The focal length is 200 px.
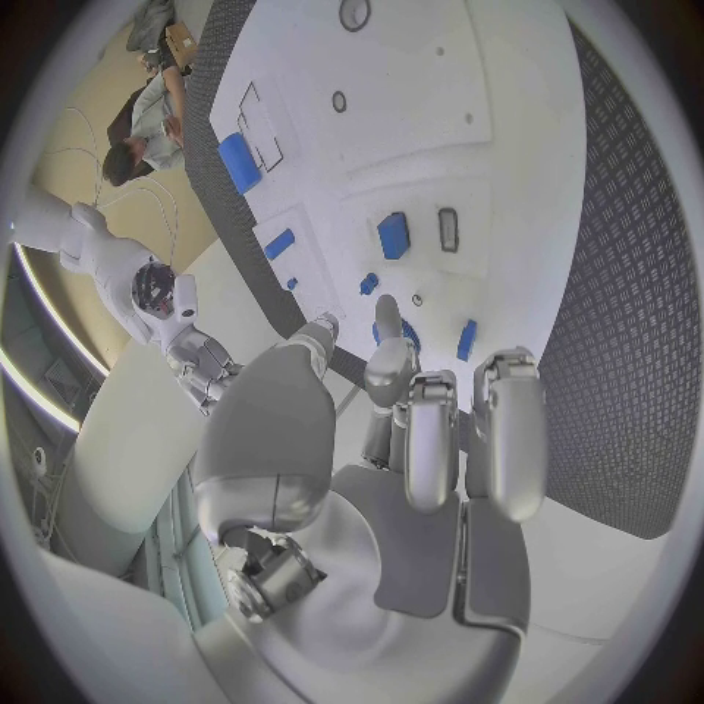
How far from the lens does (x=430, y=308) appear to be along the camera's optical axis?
0.17 m

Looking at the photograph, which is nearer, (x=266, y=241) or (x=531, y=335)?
(x=531, y=335)

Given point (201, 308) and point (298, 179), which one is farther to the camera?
point (201, 308)

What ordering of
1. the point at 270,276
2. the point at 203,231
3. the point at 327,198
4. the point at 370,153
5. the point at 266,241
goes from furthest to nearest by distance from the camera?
the point at 203,231, the point at 270,276, the point at 266,241, the point at 327,198, the point at 370,153

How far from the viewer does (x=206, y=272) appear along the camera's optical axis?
1.08 meters

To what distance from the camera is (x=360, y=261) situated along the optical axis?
191 millimetres

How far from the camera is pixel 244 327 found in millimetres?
1365

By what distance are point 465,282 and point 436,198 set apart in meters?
0.05

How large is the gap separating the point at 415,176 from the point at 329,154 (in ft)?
0.24

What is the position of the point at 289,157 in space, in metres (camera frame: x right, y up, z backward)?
(-0.058, 0.140, -0.139)

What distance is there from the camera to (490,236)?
0.10m

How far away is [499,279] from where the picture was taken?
0.354 feet

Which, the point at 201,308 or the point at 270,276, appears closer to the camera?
the point at 270,276

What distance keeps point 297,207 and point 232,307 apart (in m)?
1.37

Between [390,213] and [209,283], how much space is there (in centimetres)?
144.6

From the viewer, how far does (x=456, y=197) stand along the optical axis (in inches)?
3.68

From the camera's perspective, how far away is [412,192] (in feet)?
0.36

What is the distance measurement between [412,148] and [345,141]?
0.05 metres

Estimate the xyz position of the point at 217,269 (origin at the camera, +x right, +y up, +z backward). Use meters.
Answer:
(-0.942, 0.465, -1.130)

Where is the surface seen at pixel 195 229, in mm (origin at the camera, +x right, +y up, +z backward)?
(-1067, 666, -985)

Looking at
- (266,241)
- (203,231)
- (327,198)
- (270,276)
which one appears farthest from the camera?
(203,231)

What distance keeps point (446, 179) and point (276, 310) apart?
51.5 centimetres

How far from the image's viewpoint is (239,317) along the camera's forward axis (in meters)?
1.32
